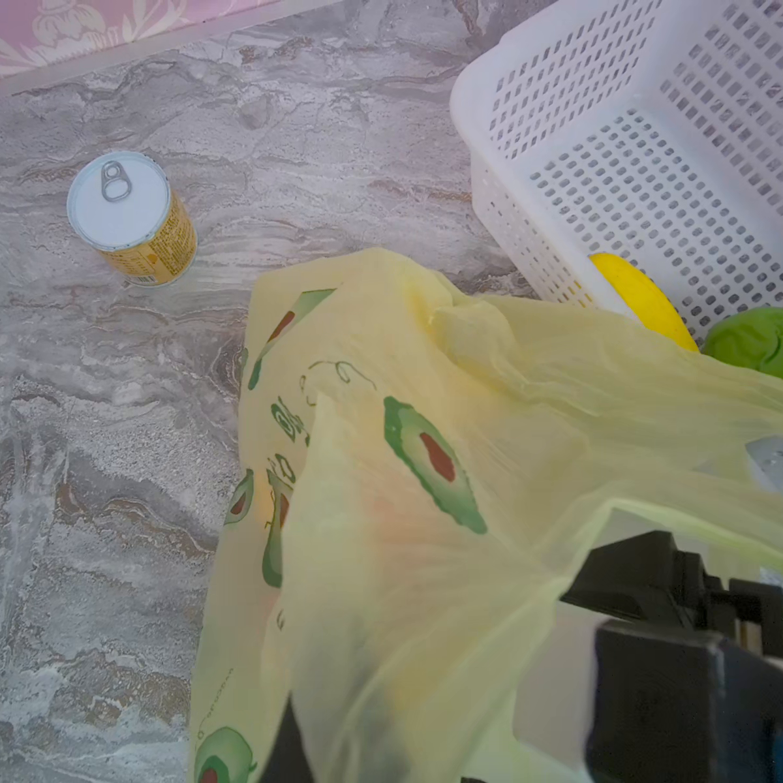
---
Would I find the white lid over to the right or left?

left

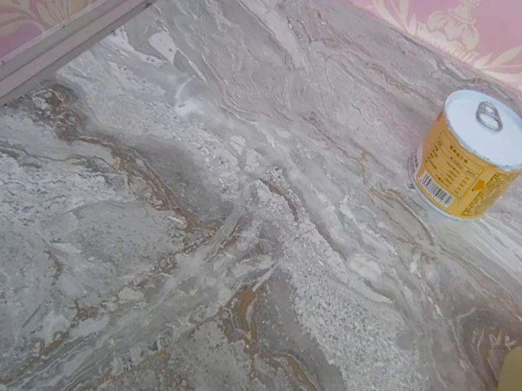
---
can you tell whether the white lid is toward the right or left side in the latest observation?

right

